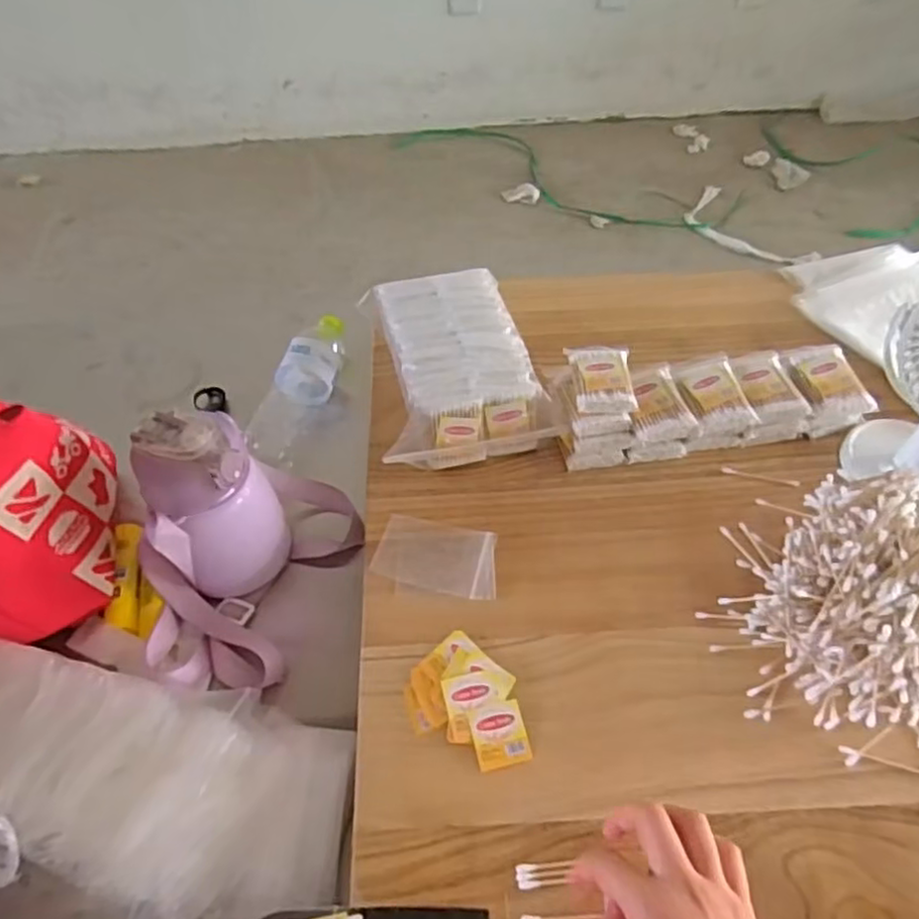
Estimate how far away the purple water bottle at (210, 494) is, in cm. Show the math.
Edge pixels: (154, 414), (256, 592)
Actual size ≈ 17.3 cm
Apparent size = √((256 − 154)² + (592 − 414)²) = 205 px
Focal length ≈ 680 px
Depth = focal length × actual size / apparent size = 680 × 17.3 / 205 = 57.4 cm
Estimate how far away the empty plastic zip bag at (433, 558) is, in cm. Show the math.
Edge pixels: (376, 548), (495, 570)
Actual size ≈ 10.5 cm
Apparent size = √((495 − 376)² + (570 − 548)²) = 121 px
Depth = focal length × actual size / apparent size = 680 × 10.5 / 121 = 59.0 cm
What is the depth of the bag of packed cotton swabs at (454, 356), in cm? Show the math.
Edge pixels: (466, 269), (464, 466)
Actual size ≈ 19.9 cm
Apparent size = √((466 − 464)² + (466 − 269)²) = 197 px
Depth = focal length × actual size / apparent size = 680 × 19.9 / 197 = 68.7 cm
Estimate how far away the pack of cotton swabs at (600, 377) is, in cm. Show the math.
Edge pixels: (565, 349), (635, 410)
Actual size ≈ 8.9 cm
Apparent size = √((635 − 565)² + (410 − 349)²) = 93 px
Depth = focal length × actual size / apparent size = 680 × 8.9 / 93 = 65.1 cm
